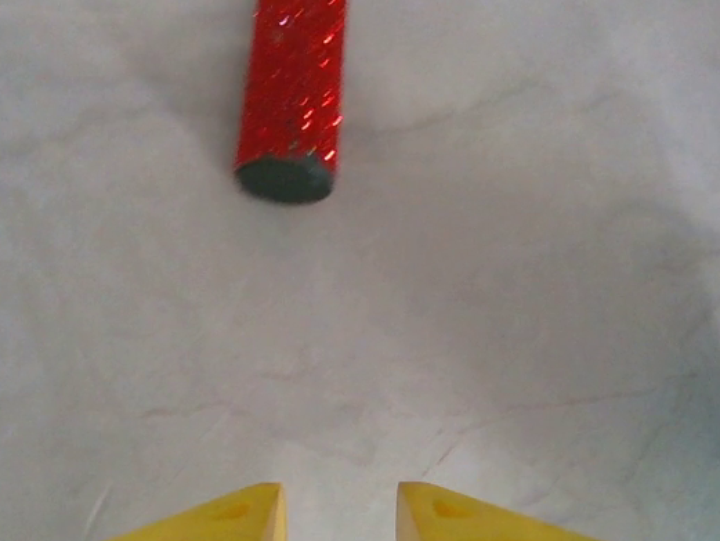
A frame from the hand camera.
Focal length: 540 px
How distant is the red glittery tube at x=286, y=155 from the gripper fingertips?
13.3cm
